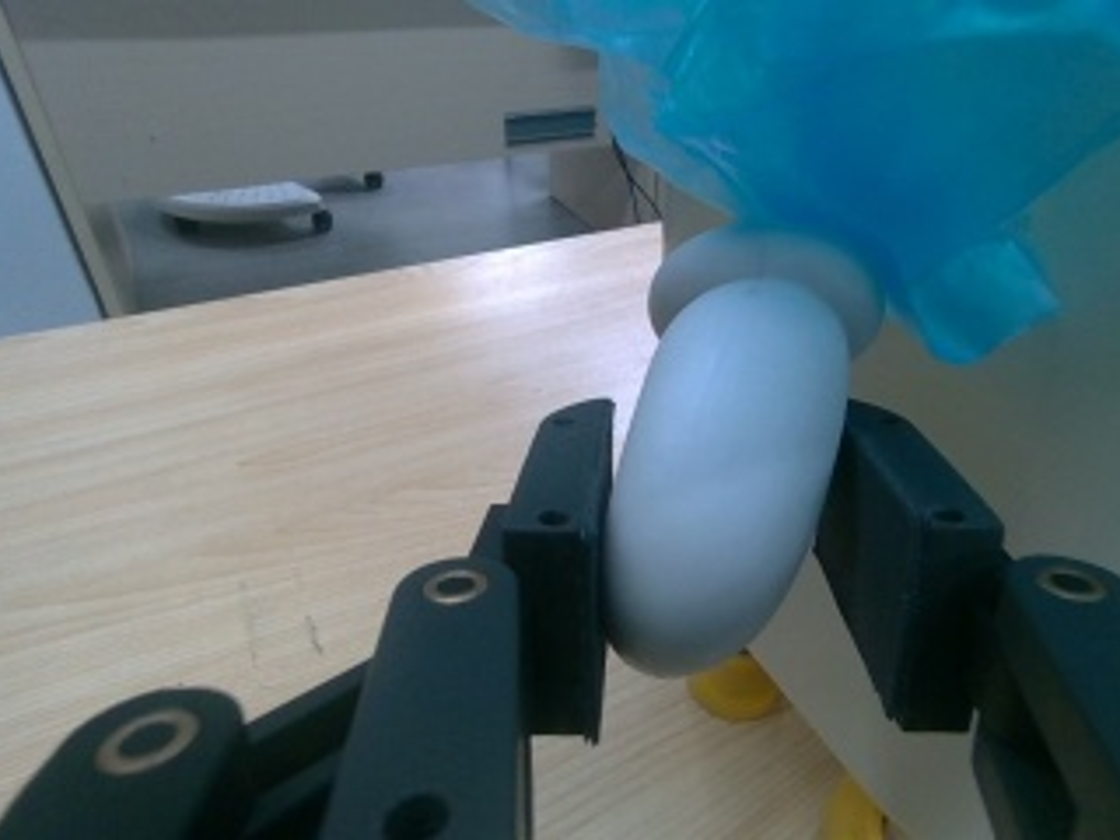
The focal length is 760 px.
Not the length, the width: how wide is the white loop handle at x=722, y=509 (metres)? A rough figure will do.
~0.02 metres
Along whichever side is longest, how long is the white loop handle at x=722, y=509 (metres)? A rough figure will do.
~0.05 metres
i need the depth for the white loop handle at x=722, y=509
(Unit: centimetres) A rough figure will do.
~8 centimetres
